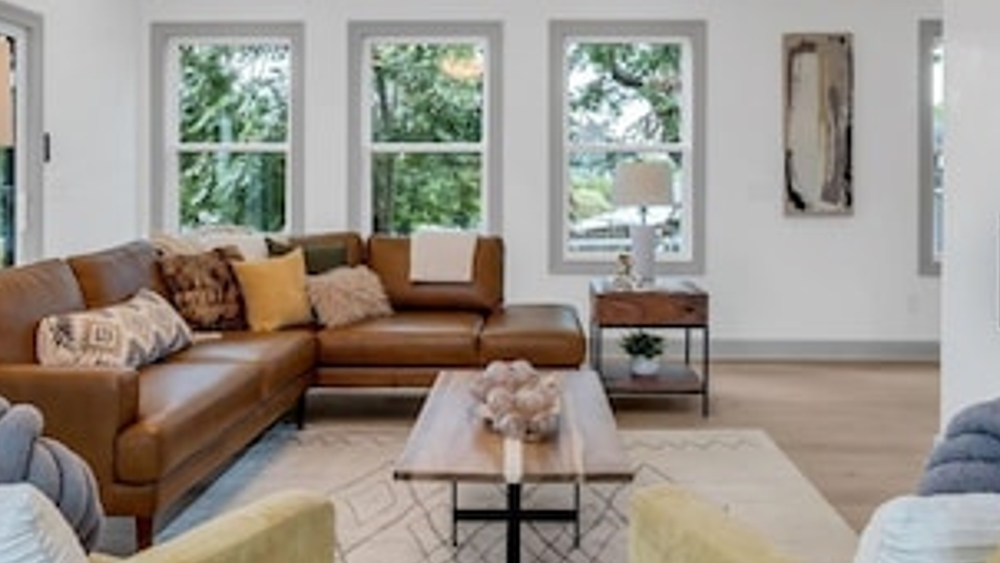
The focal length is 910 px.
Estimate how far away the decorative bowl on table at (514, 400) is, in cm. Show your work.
Opposite edges: (476, 394), (563, 394)
Real size ≈ 27.1 cm
Size in pixels = 563 − 476 = 87 px
Distance from the camera = focal length × real size ÷ size in pixels = 910 × 27.1 ÷ 87 = 283.5 cm
